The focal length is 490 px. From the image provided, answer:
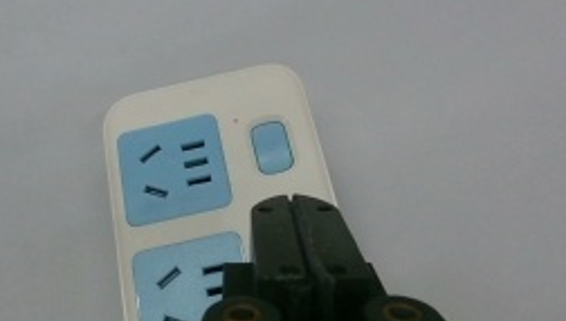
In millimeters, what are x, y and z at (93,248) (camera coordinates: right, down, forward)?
(-72, 33, 177)

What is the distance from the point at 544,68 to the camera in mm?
206

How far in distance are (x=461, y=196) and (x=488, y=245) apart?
0.066 ft

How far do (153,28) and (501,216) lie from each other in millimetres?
162

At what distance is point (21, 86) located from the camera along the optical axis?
0.208 m

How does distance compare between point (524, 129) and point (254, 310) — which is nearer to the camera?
point (254, 310)

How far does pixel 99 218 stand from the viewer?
7.17 inches

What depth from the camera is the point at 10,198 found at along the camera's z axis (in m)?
0.186

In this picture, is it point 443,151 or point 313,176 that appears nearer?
point 313,176

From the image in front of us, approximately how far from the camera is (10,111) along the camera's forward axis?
0.666ft

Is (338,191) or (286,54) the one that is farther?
(286,54)

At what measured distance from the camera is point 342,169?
0.189 m

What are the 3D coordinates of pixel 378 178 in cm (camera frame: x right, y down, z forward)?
(3.6, 0.7, 18.7)

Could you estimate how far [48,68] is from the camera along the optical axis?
0.211 m

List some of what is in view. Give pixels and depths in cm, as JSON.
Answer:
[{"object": "blue sockets", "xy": [176, 169], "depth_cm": 15.8}, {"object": "blue rocker switch", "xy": [272, 144], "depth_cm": 16.1}]

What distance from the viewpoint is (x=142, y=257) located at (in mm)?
146

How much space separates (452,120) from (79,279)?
15.5 cm

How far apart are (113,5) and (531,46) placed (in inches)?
7.13
